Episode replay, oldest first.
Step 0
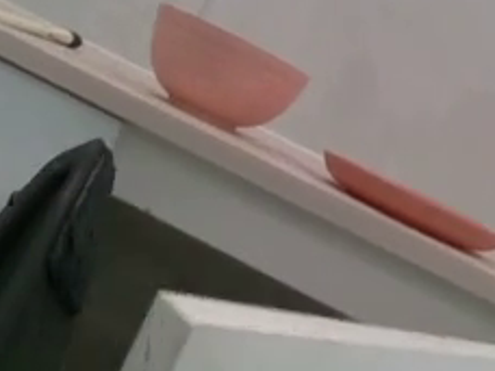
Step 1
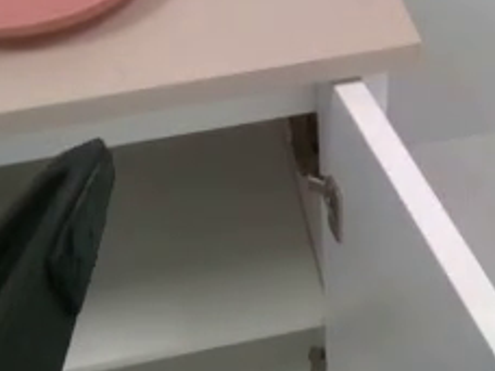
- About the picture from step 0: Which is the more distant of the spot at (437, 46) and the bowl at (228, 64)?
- The spot at (437, 46)
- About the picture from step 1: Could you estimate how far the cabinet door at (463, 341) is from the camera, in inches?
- 12.3 inches
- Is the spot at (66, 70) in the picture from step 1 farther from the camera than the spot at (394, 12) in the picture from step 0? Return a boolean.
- False
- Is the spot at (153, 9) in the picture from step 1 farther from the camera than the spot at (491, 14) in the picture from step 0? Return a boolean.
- False
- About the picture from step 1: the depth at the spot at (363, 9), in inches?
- 15.4 inches
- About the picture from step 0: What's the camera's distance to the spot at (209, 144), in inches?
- 19.2 inches
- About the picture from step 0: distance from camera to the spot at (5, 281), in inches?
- 3.6 inches
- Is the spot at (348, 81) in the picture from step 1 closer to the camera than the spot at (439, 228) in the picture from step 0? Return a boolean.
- True
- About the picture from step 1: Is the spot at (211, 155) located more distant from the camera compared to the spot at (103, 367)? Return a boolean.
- True
